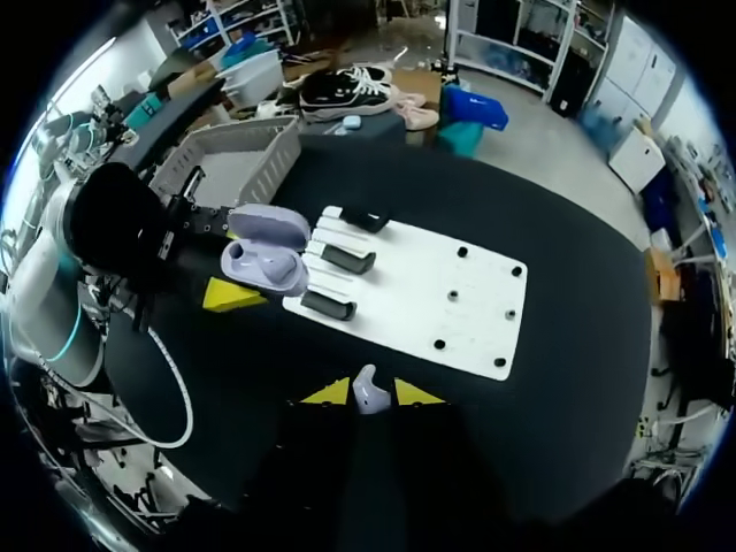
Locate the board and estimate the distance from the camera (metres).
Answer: (x=427, y=294), 0.29 m
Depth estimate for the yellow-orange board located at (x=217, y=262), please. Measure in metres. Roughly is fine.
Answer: Not in this picture
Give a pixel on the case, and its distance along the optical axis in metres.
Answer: (x=268, y=259), 0.12 m
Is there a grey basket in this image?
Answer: Yes
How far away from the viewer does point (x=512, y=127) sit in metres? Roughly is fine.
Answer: 1.43 m
